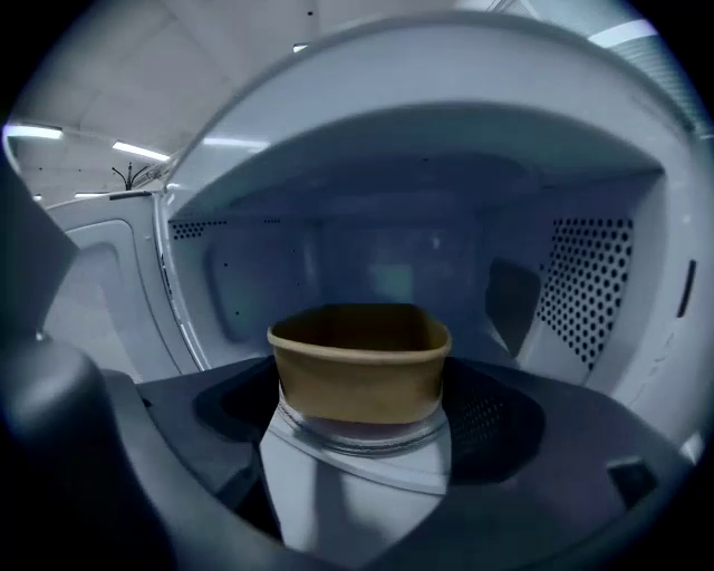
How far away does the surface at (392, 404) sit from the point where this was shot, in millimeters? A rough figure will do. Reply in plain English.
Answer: The distance between the lens and the surface at (392, 404) is 86 mm.
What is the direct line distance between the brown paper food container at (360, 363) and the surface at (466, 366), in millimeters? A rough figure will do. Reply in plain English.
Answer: The distance of the brown paper food container at (360, 363) from the surface at (466, 366) is about 63 mm.
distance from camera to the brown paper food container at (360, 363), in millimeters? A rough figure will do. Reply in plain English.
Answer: In camera coordinates, the brown paper food container at (360, 363) has a depth of 83 mm.
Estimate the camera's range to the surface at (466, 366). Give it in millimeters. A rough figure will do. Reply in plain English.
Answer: Seen from the camera, the surface at (466, 366) lies at a depth of 84 mm.
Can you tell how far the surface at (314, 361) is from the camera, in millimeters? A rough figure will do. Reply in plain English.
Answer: The estimated depth of the surface at (314, 361) from the camera is 88 mm.
